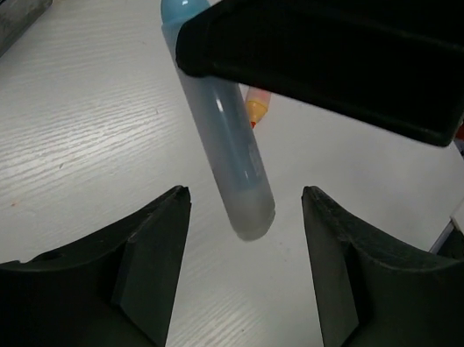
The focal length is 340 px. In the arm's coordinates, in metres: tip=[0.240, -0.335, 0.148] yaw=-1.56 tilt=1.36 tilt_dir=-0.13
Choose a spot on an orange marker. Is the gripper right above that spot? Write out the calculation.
Orange marker: pixel (257, 102)
Going straight down, the gripper lands at: (245, 192)
Gap right in the image ~ 0.081 m
Gap up in the image ~ 0.142 m
Image right, in the arm's axes = (cos(yaw), sin(yaw)) = (cos(-1.56), sin(-1.56)) = (0.011, -1.000)
Image up, in the arm's axes = (-sin(yaw), cos(yaw)) = (1.000, 0.011)
Move = gap right * image right + gap up * image up = 0.081 * (0.011, -1.000) + 0.142 * (1.000, 0.011) = (0.143, -0.079) m
New position = tip + move = (0.240, -0.335) + (0.143, -0.079) = (0.383, -0.414) m
Length of the move = sqrt(0.143**2 + (-0.079)**2) = 0.163 m
Lined up (within 0.02 m)? 0.163 >= 0.02, so no
